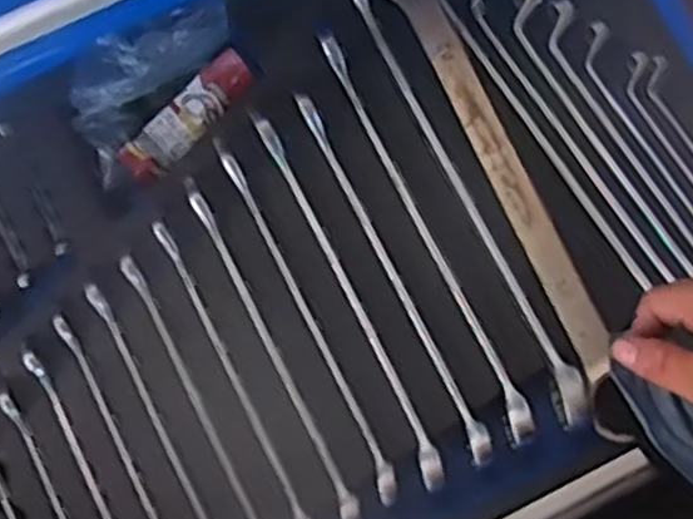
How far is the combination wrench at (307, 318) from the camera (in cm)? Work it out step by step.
Edge pixels: (227, 150), (394, 499)
Actual size parallel to the image plane ≈ 23.4 cm
Size in the image = √((394 - 227)² + (499 - 150)²) = 387 px
Focal length ≈ 910 px
Distance = focal length × actual size / size in the image = 910 × 23.4 / 387 = 55.0 cm
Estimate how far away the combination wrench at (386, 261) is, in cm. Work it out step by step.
Edge pixels: (298, 95), (487, 459)
Actual size parallel to the image plane ≈ 24.8 cm
Size in the image = √((487 - 298)² + (459 - 95)²) = 410 px
Distance = focal length × actual size / size in the image = 910 × 24.8 / 410 = 55.0 cm
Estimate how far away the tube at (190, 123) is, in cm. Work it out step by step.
Edge pixels: (115, 183), (243, 58)
Actual size parallel to the image plane ≈ 11.4 cm
Size in the image = √((243 - 115)² + (183 - 58)²) = 179 px
Distance = focal length × actual size / size in the image = 910 × 11.4 / 179 = 58.0 cm
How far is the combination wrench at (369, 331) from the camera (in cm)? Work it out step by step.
Edge pixels: (264, 118), (438, 483)
Actual size parallel to the image plane ≈ 24.5 cm
Size in the image = √((438 - 264)² + (483 - 118)²) = 404 px
Distance = focal length × actual size / size in the image = 910 × 24.5 / 404 = 55.2 cm
